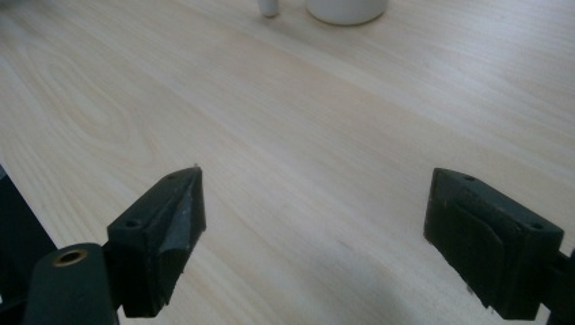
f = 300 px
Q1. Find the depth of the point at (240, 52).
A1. ~0.231 meters

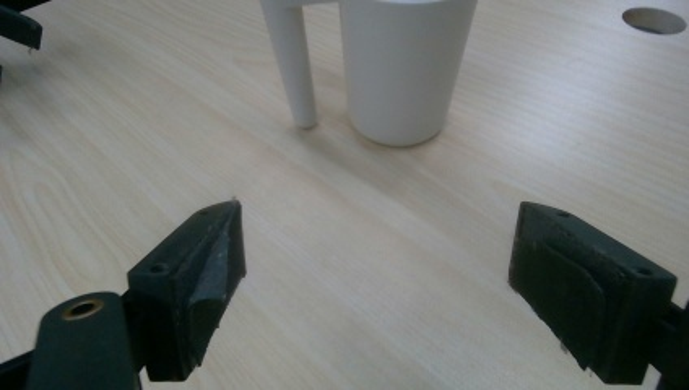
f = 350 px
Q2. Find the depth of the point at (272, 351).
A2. ~0.167 meters

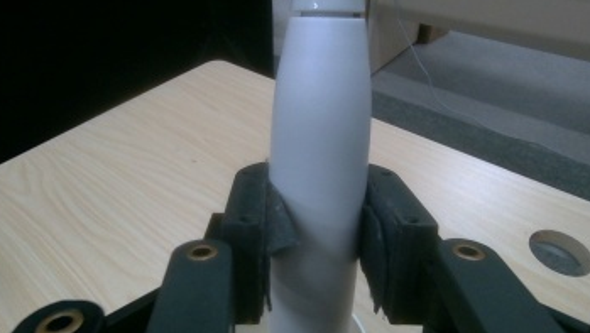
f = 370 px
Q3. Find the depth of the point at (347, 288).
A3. ~0.097 meters

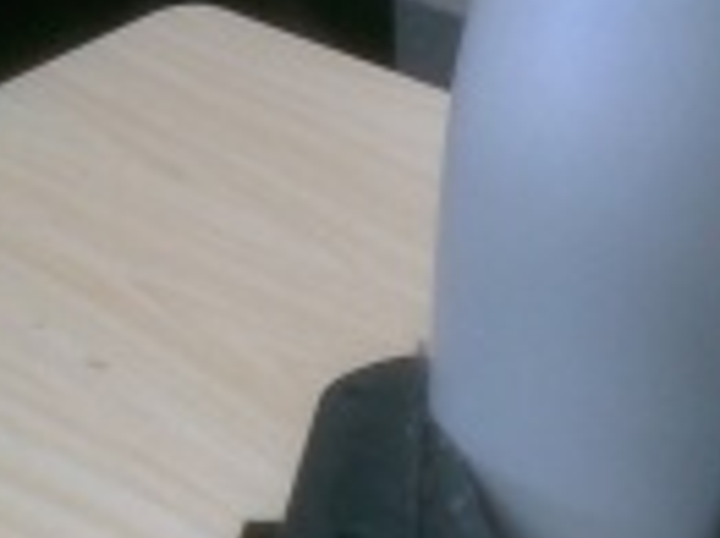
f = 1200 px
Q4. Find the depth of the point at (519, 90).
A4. ~0.083 meters

